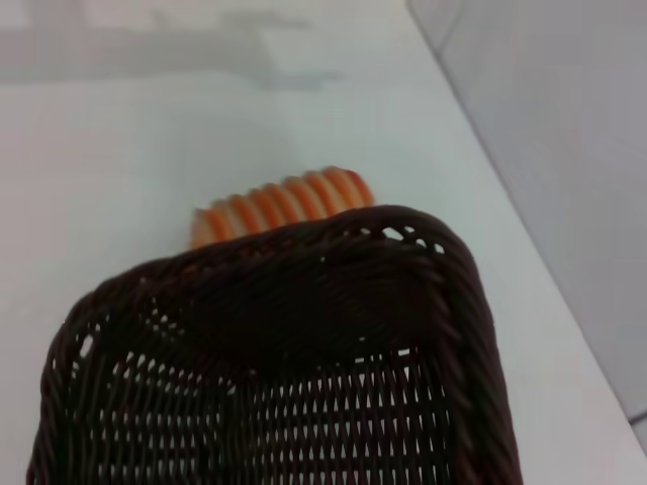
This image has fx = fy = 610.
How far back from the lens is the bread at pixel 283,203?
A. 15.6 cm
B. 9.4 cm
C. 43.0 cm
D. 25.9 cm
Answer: C.
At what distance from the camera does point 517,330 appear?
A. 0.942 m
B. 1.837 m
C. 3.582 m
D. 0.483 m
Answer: D.
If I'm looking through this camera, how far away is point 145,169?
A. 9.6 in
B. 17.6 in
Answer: B.
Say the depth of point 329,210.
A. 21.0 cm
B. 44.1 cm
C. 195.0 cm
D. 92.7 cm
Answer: B.
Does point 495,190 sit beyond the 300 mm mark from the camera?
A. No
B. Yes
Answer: B.
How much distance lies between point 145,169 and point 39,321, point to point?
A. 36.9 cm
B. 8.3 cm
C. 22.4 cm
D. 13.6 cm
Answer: D.
